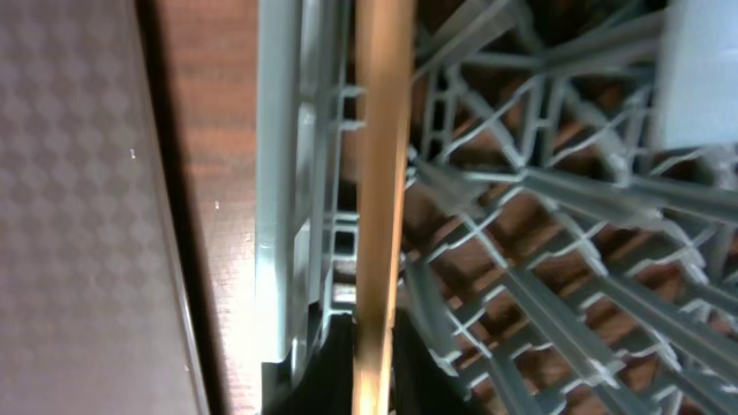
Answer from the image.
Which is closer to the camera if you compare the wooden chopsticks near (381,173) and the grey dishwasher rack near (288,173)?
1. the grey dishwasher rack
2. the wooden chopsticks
2.
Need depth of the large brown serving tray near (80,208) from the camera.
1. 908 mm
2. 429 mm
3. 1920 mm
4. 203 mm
4.
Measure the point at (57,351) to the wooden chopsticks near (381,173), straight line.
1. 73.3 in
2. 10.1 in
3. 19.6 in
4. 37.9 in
2.
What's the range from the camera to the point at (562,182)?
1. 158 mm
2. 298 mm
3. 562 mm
1.
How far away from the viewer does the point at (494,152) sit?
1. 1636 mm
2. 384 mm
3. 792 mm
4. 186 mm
4.
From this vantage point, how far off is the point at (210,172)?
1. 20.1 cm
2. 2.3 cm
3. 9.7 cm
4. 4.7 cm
1.
